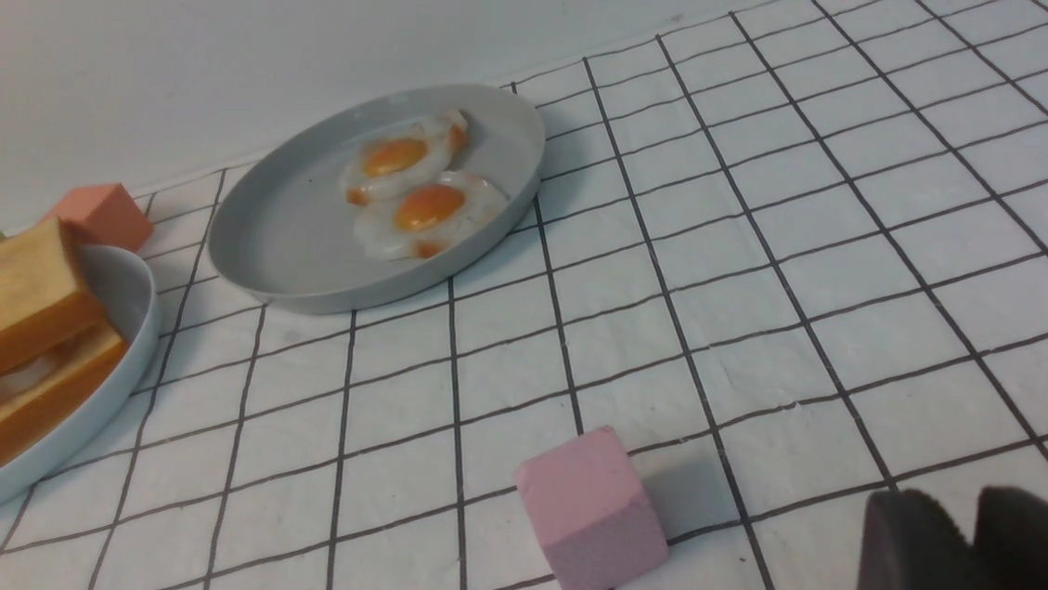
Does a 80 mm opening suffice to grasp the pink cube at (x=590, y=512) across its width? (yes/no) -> yes
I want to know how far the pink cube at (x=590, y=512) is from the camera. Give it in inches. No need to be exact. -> 10 in
